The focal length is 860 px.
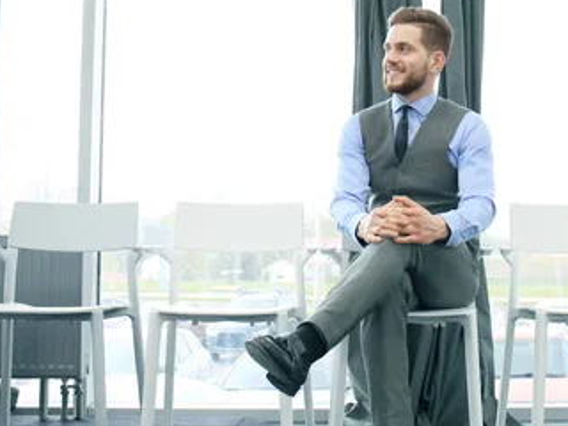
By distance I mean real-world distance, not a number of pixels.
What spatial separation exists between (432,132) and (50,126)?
5.67 ft

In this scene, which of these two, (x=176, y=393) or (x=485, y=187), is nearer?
(x=485, y=187)

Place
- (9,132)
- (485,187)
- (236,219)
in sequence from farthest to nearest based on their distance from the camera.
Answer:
(9,132) > (236,219) > (485,187)

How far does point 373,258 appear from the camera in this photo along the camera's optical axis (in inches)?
86.0

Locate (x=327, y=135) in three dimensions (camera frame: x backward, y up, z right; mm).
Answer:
(-3405, 307, 174)

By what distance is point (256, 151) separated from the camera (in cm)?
345

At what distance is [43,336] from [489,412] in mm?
1633

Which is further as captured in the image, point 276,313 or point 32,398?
point 32,398

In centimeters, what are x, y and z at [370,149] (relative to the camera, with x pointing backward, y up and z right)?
(-256, 19, 26)

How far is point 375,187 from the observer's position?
8.37ft

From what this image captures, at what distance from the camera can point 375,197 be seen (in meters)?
2.55

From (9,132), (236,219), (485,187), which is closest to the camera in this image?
(485,187)

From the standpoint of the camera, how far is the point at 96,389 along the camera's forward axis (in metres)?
2.47

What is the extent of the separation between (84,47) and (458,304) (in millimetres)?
1912

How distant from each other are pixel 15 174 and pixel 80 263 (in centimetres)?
53

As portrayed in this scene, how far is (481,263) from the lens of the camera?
9.89ft

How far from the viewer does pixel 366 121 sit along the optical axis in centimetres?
260

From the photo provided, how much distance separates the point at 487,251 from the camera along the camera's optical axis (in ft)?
9.08

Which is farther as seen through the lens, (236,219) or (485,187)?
(236,219)

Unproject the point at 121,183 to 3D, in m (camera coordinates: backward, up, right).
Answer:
(-3.52, 0.12, -0.66)

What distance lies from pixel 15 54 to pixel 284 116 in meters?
1.13

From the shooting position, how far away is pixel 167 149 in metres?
3.49

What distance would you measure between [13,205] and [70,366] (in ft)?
2.05
